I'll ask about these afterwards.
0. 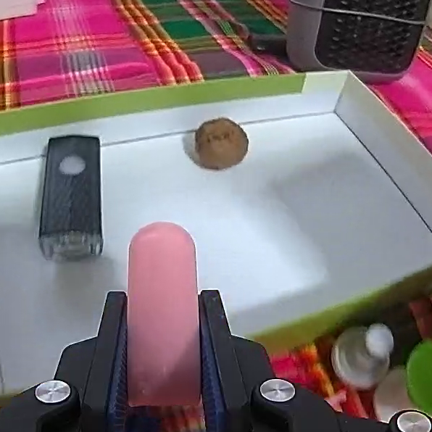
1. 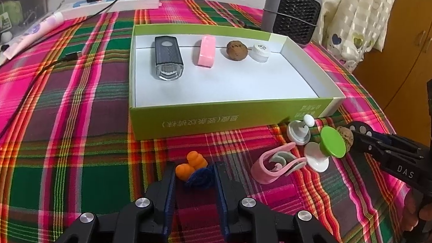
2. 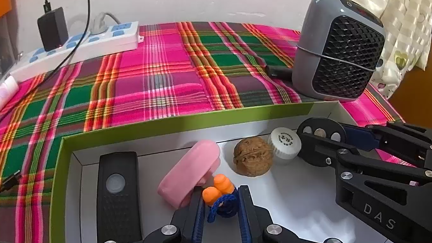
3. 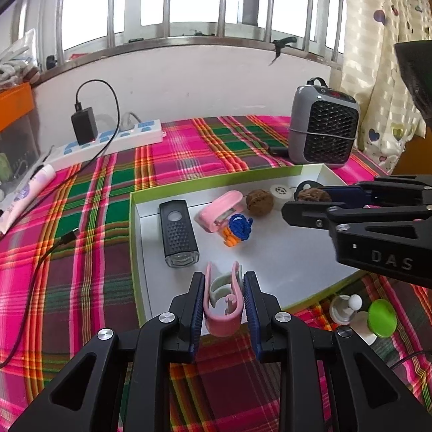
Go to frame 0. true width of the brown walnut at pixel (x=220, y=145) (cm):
3.0
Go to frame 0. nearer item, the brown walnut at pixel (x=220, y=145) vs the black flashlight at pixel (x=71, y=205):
black flashlight
